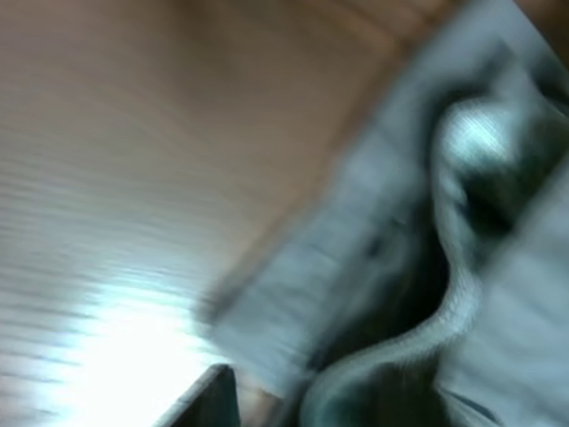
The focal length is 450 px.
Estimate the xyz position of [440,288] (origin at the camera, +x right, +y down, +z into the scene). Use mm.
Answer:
(85, 41, 238)

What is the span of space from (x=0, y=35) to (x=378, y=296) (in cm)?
19.8

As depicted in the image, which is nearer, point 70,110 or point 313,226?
point 70,110

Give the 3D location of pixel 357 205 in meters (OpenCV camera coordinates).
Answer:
(0.036, -0.004, 0.219)

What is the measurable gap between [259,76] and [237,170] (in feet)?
0.13

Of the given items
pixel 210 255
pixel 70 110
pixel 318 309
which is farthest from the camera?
pixel 318 309

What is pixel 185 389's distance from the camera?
219 mm

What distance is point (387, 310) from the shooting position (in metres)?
0.24

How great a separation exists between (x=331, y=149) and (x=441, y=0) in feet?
0.28

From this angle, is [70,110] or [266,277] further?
[266,277]

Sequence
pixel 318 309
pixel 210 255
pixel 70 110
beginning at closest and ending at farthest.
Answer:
pixel 70 110, pixel 210 255, pixel 318 309

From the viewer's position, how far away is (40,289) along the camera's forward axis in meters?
0.19

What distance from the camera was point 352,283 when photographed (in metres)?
0.23

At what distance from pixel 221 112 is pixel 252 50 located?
1.13 inches

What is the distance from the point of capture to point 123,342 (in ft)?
0.67

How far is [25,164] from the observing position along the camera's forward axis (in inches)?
7.01

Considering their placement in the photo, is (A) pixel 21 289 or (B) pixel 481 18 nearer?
(A) pixel 21 289

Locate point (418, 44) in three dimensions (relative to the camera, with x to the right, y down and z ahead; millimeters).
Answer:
(62, -78, 206)

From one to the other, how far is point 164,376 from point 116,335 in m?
0.03

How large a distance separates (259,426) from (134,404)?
6.6 cm

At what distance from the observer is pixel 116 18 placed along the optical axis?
174mm

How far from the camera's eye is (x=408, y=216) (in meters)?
0.23

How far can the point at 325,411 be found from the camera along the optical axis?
23.1 cm
